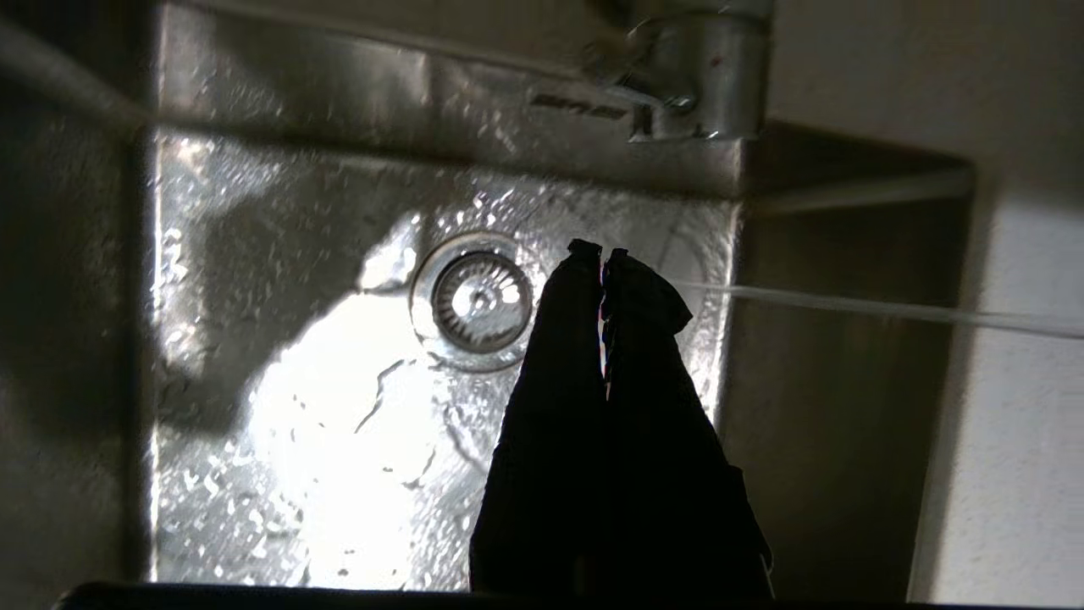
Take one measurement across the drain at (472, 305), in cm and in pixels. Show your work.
Actual span ≈ 10.8 cm
Edges: (455, 366), (493, 233)
Apparent span = √((493 - 455)² + (366 - 233)²) = 138 px
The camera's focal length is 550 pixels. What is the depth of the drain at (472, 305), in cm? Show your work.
Distance from the camera = focal length × actual span / apparent span = 550 × 10.8 / 138 = 43.0 cm
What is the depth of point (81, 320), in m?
0.32
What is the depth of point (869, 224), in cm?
35.7
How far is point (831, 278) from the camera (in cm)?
38.4
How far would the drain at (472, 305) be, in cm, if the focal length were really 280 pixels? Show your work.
Distance from the camera = focal length × actual span / apparent span = 280 × 10.8 / 138 = 21.9 cm
